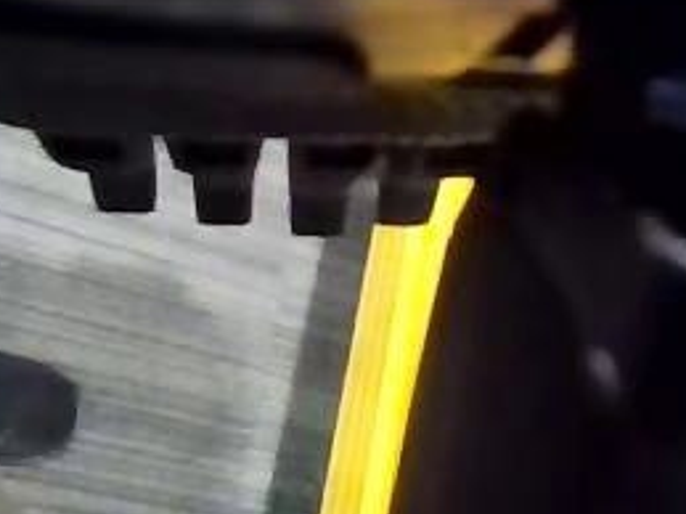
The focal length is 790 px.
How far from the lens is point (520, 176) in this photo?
0.060 meters

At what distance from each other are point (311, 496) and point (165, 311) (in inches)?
7.66

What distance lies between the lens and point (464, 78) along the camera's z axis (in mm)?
63

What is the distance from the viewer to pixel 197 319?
2.030 ft

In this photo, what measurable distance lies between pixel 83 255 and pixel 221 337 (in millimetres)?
126

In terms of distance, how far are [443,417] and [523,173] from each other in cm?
2.0

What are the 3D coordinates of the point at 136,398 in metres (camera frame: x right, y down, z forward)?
(-0.157, 0.109, 0.586)

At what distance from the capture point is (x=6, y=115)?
0.070 m

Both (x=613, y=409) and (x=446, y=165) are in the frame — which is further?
(x=446, y=165)

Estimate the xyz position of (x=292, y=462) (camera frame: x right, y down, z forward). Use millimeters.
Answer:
(-42, 170, 643)

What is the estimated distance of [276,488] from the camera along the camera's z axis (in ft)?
2.075

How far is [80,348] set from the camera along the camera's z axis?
570 millimetres

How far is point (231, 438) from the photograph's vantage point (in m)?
0.619

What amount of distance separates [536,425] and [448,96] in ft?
0.089

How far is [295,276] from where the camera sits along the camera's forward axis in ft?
2.198

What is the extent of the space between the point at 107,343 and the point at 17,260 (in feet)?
0.291

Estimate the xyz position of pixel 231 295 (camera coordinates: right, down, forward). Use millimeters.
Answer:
(-92, 33, 638)

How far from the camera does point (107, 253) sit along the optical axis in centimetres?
59.1

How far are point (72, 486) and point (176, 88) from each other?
1.812 ft

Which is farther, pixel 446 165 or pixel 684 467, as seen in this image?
pixel 446 165

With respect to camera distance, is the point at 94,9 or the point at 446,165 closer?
the point at 94,9
